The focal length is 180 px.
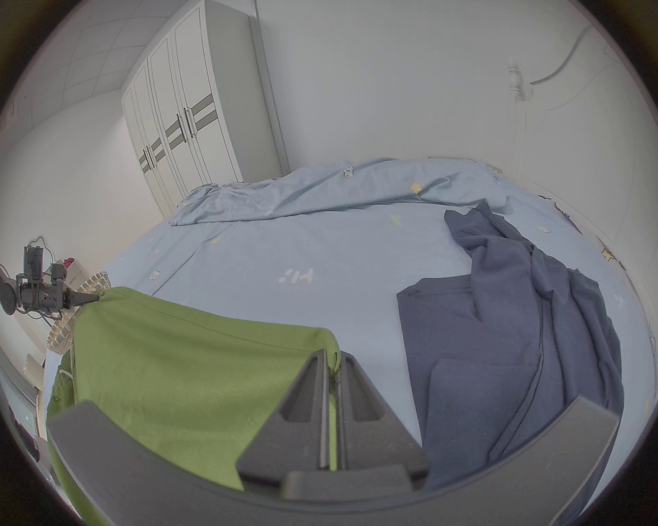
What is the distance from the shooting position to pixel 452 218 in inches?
11.38

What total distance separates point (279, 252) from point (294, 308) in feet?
0.443

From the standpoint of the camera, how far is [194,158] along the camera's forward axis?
1.031 metres

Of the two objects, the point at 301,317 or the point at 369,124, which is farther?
the point at 369,124

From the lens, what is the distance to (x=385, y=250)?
10.65 inches

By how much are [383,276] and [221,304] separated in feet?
0.754

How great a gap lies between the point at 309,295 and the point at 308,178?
44.2 centimetres

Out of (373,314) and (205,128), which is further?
(205,128)

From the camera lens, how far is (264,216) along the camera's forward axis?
46.3 centimetres

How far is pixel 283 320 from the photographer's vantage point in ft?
0.653

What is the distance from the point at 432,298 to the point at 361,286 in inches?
3.37

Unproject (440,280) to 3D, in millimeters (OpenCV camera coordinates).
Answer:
(137, 21, 195)

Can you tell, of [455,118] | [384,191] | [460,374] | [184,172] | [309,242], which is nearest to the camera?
[460,374]

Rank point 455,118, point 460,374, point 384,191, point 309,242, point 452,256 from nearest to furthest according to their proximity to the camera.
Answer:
point 460,374
point 452,256
point 309,242
point 384,191
point 455,118

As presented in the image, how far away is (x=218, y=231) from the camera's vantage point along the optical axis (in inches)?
18.55

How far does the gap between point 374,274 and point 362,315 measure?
0.066 meters

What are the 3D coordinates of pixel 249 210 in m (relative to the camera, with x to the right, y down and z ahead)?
(-0.243, -0.163, 0.510)

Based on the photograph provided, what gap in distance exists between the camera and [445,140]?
931 mm

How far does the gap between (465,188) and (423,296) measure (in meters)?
0.349

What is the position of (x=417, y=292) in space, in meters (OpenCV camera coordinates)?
(0.102, 0.033, 0.190)

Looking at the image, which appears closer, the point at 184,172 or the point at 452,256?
the point at 452,256

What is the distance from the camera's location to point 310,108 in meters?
1.066

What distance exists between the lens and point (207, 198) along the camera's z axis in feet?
2.426
